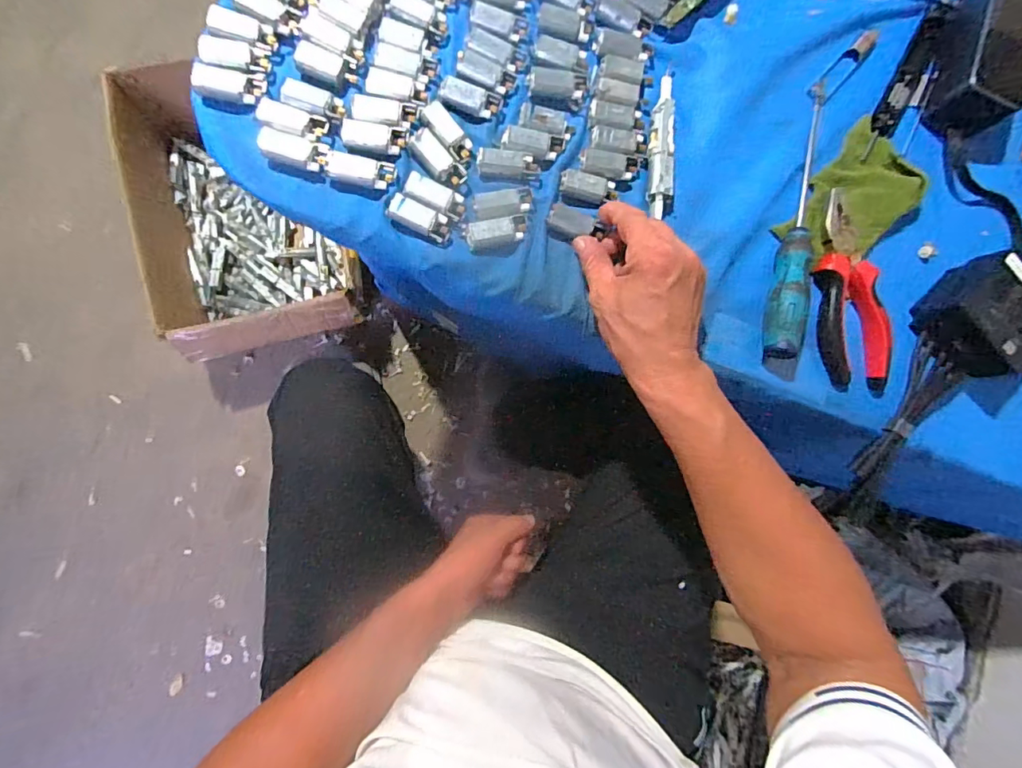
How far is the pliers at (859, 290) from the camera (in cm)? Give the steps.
Edges: (835, 188), (849, 384)
True size across the line of sight ≈ 16.2 cm
Apparent size = sqrt((849 - 835)^2 + (384 - 188)^2) = 196 px
Focal length ≈ 490 px
Depth = focal length * true size / apparent size = 490 * 16.2 / 196 = 40.5 cm
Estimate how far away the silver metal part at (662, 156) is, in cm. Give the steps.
Edges: (662, 76), (661, 220)
True size across the line of sight ≈ 11.6 cm
Apparent size = sqrt((662 - 661)^2 + (220 - 76)^2) = 144 px
Depth = focal length * true size / apparent size = 490 * 11.6 / 144 = 39.5 cm
